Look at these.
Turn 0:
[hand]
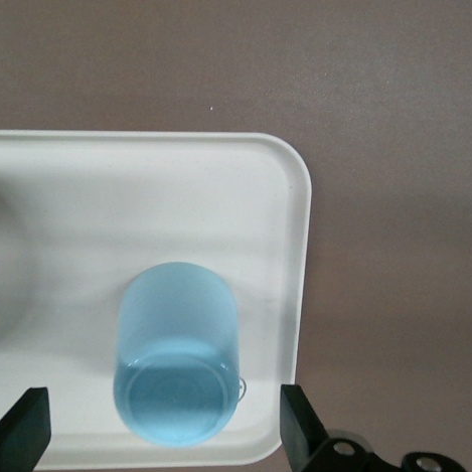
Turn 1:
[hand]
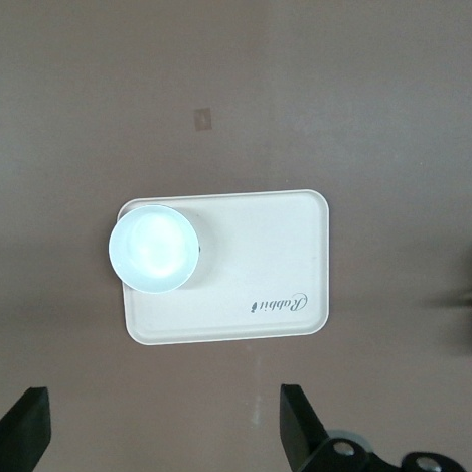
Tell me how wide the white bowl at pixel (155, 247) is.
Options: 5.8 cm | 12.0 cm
12.0 cm
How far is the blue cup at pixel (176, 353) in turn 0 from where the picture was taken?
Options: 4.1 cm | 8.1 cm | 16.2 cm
16.2 cm
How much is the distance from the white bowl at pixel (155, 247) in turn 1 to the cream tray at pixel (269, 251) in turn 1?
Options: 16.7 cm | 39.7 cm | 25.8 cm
16.7 cm
